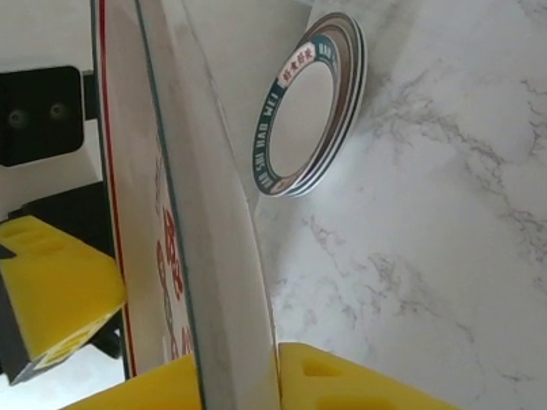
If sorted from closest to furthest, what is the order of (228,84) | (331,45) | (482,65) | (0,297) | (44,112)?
(0,297), (44,112), (482,65), (331,45), (228,84)

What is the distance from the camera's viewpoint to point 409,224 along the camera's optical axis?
1.357 feet

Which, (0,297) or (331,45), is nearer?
(0,297)

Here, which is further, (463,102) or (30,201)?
(463,102)

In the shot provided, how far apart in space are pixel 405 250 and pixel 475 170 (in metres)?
0.084

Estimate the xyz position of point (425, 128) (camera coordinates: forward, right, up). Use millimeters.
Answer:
(421, 120, 61)

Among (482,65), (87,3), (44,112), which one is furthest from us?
(87,3)

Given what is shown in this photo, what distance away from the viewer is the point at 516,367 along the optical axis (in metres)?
0.304

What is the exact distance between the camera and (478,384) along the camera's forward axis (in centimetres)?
32.4

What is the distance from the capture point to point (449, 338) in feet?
1.157

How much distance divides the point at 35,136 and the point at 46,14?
0.501 metres

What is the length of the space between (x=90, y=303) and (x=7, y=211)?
0.276 ft

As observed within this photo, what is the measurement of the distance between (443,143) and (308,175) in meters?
0.149

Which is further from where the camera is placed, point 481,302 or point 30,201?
point 481,302

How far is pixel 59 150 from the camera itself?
0.234 m

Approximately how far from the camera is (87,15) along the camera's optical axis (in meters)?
0.660

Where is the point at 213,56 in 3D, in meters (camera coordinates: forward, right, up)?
(0.730, -0.083, 0.207)

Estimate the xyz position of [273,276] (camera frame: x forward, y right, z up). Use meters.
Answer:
(0.613, 0.000, -0.080)

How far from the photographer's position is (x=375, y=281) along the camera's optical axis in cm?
43.8

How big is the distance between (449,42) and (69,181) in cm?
31.4

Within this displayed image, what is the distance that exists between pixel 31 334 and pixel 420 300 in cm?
28.3

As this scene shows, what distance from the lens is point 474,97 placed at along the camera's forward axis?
0.377m

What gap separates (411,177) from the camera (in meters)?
0.424
